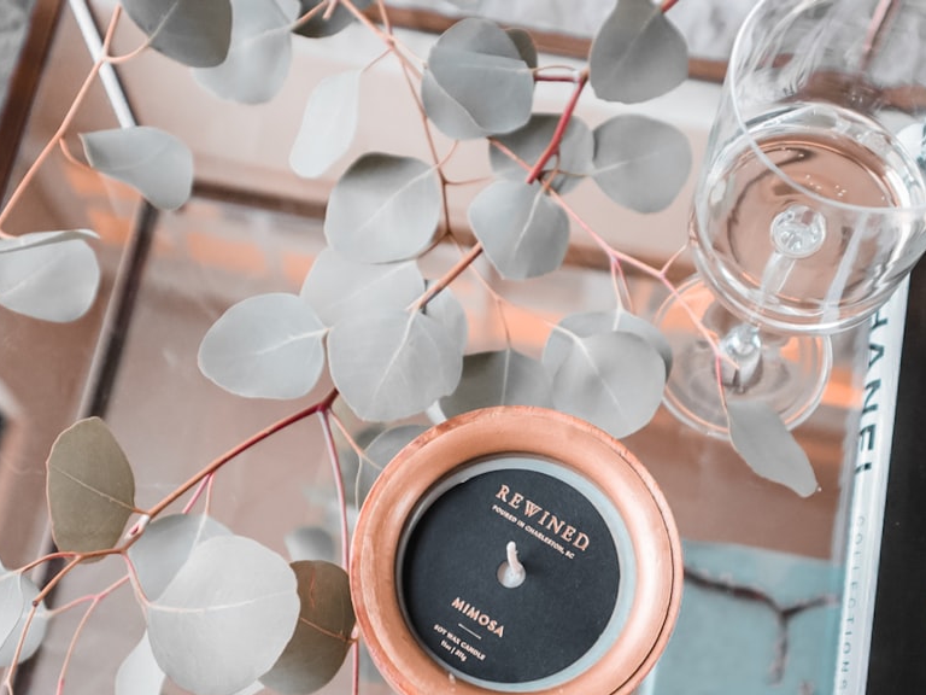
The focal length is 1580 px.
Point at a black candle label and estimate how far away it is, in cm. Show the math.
Position in the image: (522, 609)
Edges: (455, 670), (570, 472)
Size in the image = √((570 − 455)² + (670 − 472)²) = 229 px
True size ≈ 6.9 cm
Distance from the camera = focal length × true size ÷ size in the image = 1580 × 6.9 ÷ 229 = 47.6 cm
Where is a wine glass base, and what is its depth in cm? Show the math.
Position in the image: (768, 384)
Edges: (657, 325), (822, 391)
Size in the image = √((822 − 657)² + (391 − 325)²) = 178 px
True size ≈ 6.6 cm
Distance from the camera = focal length × true size ÷ size in the image = 1580 × 6.6 ÷ 178 = 58.6 cm
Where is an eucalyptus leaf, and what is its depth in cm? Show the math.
Position in the image: (223, 617)
Edges: (175, 682), (273, 552)
Size in the image = √((273 − 175)² + (682 − 552)²) = 163 px
True size ≈ 4.5 cm
Distance from the camera = focal length × true size ÷ size in the image = 1580 × 4.5 ÷ 163 = 43.6 cm
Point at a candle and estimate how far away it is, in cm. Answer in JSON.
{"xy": [515, 573], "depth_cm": 47.2}
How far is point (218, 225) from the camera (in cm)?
61.6
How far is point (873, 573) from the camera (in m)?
0.54
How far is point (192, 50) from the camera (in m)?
0.49
